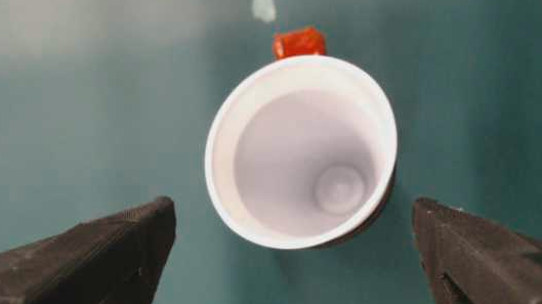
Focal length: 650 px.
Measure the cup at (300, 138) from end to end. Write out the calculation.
Real size ~ 7.7 cm
Edge pixels: (300, 55), (300, 249)
Size in the image = 249 - 55 = 194 px
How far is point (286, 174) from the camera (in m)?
0.30
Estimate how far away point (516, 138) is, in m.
0.33
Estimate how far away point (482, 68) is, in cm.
33.4
